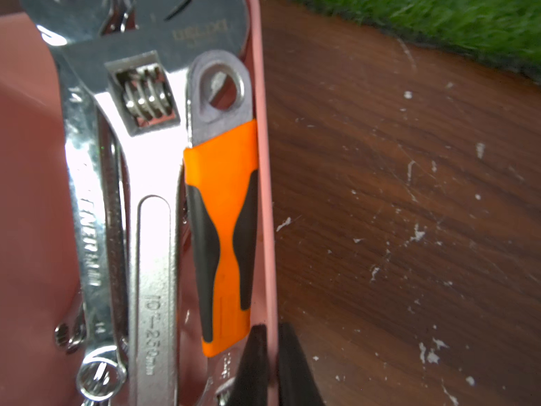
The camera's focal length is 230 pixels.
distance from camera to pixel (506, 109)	7in
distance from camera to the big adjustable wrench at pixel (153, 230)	4in
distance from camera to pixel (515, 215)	6in
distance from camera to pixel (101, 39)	3in
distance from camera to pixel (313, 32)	7in
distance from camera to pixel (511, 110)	7in
